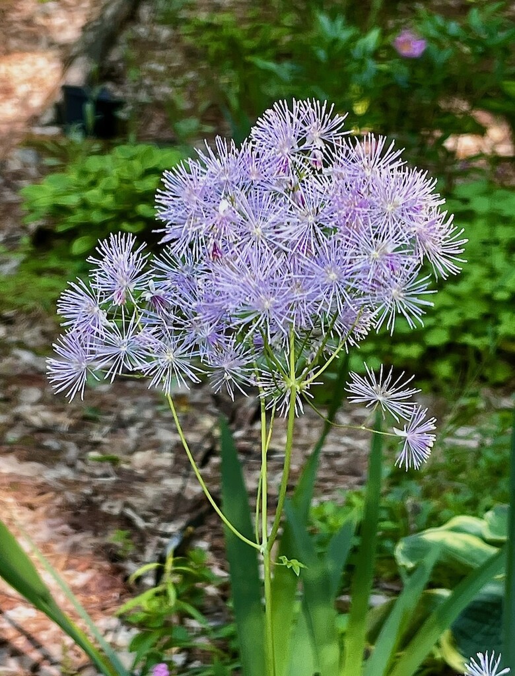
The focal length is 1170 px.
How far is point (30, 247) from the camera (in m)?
1.957
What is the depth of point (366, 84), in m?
1.751
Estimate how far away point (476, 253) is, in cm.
165.3
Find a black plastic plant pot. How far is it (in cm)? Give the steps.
Location: (90, 111)
Edge pixels: (63, 95), (117, 125)
Size in the image = √((117 − 63)² + (125 − 95)²) = 62 px
Actual size ≈ 12.8 cm
Distance = focal length × actual size ÷ size in the image = 1170 × 12.8 ÷ 62 = 241.5 cm
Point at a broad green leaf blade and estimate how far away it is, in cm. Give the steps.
Location: (449, 543)
Edge pixels: (395, 552), (495, 547)
Size in the image = √((495 − 395)² + (552 − 547)²) = 100 px
Actual size ≈ 9.4 cm
Distance = focal length × actual size ÷ size in the image = 1170 × 9.4 ÷ 100 = 110.0 cm
